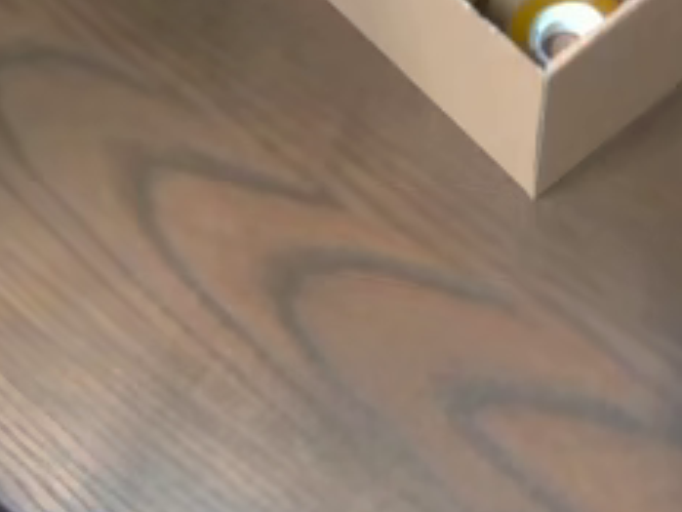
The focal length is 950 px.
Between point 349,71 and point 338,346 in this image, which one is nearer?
point 338,346

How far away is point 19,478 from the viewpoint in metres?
0.414

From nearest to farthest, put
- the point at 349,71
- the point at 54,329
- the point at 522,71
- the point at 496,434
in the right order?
the point at 522,71, the point at 496,434, the point at 54,329, the point at 349,71

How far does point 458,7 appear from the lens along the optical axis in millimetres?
367

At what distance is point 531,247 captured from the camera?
422mm

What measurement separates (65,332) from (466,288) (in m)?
0.186

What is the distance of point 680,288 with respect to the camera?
1.329ft

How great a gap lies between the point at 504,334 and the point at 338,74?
15.4cm

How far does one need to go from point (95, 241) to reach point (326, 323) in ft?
0.400

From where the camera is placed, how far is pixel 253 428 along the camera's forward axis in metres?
0.407

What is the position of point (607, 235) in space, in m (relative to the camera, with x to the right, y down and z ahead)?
(0.116, -0.008, 0.419)

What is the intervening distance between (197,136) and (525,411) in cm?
20.5

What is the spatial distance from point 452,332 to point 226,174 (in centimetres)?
13.3

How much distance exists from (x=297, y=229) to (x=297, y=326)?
0.155 feet

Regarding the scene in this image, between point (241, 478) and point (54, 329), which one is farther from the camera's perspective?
point (54, 329)

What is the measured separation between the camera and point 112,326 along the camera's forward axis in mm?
436

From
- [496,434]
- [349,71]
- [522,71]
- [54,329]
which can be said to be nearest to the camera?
[522,71]

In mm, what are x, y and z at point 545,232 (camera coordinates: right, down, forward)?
(90, -10, 423)

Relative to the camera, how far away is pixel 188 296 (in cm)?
43.6

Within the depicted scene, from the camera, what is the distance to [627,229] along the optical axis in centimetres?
41.9

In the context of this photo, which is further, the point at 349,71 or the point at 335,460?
the point at 349,71

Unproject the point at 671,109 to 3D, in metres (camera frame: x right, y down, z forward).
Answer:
(0.149, -0.065, 0.438)

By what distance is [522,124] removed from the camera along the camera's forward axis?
0.386m
